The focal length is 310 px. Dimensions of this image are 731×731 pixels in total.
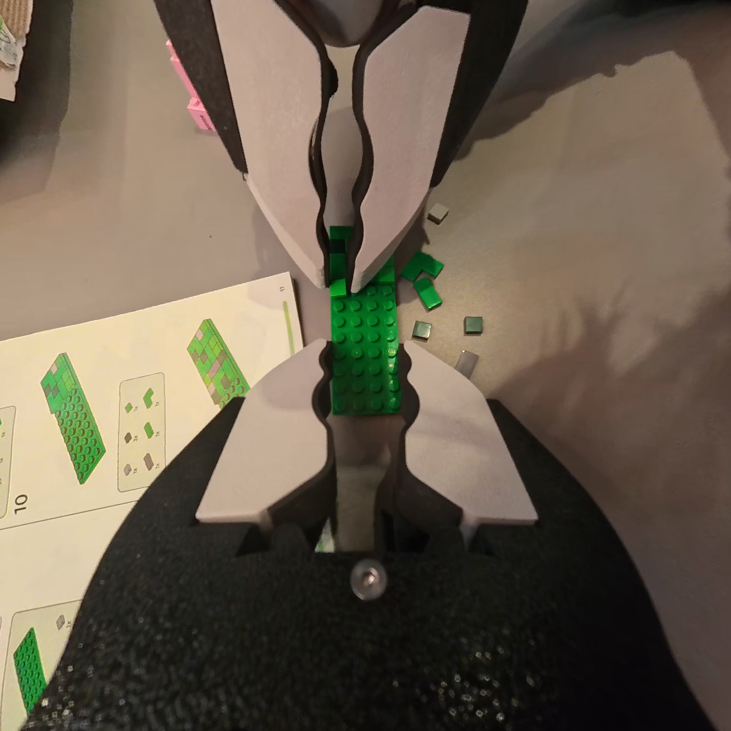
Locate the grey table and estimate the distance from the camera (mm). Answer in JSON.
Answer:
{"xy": [138, 217], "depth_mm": 185}

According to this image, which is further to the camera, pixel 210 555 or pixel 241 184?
pixel 241 184

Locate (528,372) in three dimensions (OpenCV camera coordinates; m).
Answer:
(0.075, 0.003, 0.141)

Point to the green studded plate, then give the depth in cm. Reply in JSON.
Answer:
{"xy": [365, 356], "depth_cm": 14.4}

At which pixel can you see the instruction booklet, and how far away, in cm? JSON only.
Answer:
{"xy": [118, 396], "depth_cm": 15.6}

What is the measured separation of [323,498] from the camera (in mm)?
72

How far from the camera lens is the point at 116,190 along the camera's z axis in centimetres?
19.2

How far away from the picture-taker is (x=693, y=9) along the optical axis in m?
0.18

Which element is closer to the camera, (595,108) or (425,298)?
(425,298)

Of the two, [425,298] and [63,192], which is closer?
[425,298]

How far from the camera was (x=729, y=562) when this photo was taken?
116 millimetres

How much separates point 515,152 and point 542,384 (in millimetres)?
131

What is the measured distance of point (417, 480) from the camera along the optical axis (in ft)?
0.23

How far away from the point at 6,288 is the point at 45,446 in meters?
0.10

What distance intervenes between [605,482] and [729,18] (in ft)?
0.92

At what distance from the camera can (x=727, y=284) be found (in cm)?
14.2

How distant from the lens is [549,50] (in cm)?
18.6

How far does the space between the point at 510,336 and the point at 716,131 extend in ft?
0.52

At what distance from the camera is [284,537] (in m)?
0.06

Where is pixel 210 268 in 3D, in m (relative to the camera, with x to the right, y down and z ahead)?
(-0.087, -0.054, 0.172)
